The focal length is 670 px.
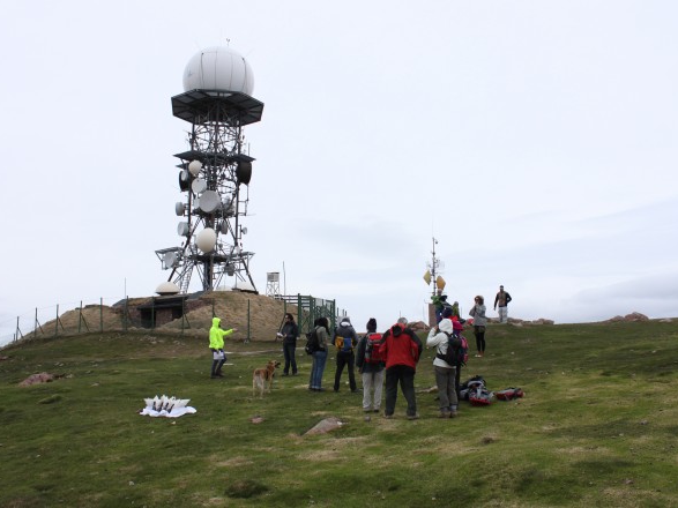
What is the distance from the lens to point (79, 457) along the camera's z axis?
42.7ft

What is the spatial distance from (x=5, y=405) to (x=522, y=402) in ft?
45.8

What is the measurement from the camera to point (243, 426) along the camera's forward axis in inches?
570

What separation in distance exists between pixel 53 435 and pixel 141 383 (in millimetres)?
6360

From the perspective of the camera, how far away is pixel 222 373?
22559 millimetres

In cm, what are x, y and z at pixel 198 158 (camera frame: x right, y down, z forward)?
(-1224, -828, 5833)

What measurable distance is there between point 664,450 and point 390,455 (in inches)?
167

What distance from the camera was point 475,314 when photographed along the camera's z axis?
23728mm

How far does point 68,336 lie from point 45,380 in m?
19.1

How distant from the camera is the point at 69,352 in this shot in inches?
1425

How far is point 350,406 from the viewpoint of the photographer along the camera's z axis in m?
15.8

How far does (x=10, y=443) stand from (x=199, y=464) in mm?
5542

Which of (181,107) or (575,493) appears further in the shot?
(181,107)

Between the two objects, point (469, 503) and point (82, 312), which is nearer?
point (469, 503)

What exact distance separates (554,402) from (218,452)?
728cm

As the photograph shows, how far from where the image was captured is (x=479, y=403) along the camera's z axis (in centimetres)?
1487

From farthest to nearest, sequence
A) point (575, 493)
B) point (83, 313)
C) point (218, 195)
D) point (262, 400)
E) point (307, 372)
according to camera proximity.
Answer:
point (218, 195)
point (83, 313)
point (307, 372)
point (262, 400)
point (575, 493)

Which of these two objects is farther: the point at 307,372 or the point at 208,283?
the point at 208,283

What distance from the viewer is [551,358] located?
22.5 metres

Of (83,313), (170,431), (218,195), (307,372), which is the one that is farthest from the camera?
(218,195)

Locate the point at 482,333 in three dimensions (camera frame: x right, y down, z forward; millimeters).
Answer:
(5213, 2881, 24237)

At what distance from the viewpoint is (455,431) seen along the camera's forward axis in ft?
41.1

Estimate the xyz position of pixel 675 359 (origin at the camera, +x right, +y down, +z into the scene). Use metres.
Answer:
(9.29, 2.92, 18.32)
